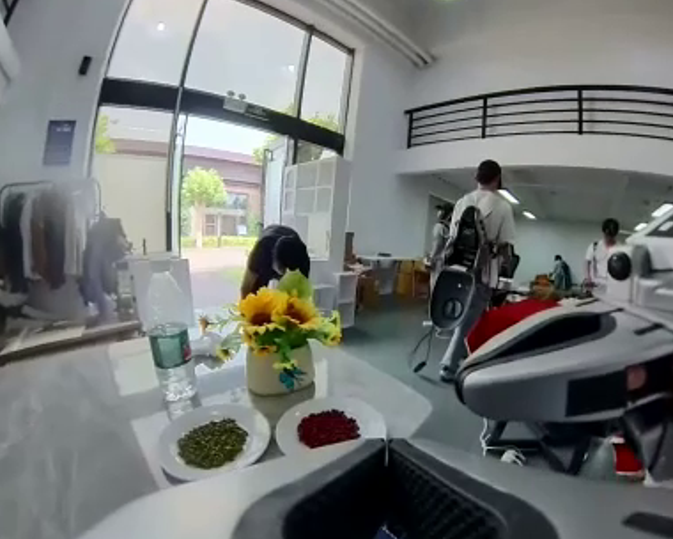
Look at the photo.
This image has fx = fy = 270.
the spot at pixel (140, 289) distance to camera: 2.49 m
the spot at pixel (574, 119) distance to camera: 2.63 m
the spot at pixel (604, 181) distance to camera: 2.69 m
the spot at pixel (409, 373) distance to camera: 1.92 m
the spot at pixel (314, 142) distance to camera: 4.05 m
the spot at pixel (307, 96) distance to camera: 3.92 m
